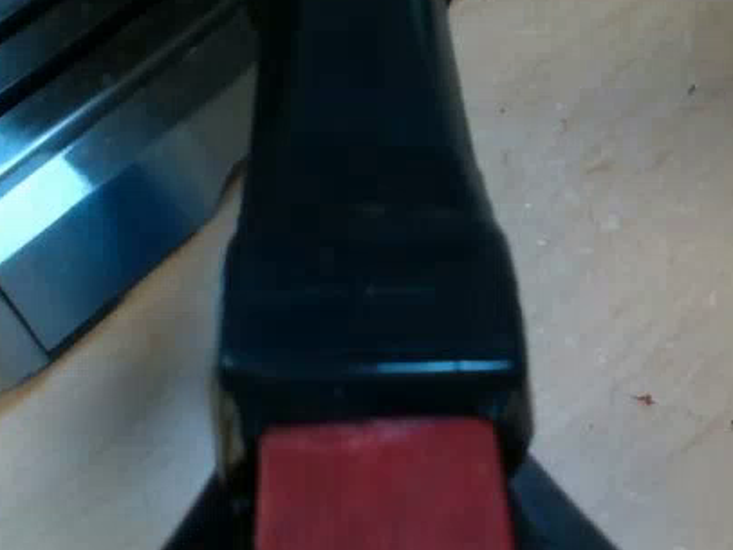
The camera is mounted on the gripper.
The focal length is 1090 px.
How far is the point at <705, 217> from the point at <111, 255>?
(1) 68 cm
(2) 43 cm
(3) 27 cm
(4) 17 cm
4

How far is the point at <15, 229> from the point at <179, 377>?
(1) 6 cm
(2) 11 cm
(3) 4 cm
(4) 2 cm
1

How far is the point at <701, 190> from the point at <271, 422>?
(1) 17 cm
(2) 26 cm
2

Given the point at <501, 246> and the point at <15, 229>, return the one farther from the camera.
(1) the point at <501, 246>
(2) the point at <15, 229>
2

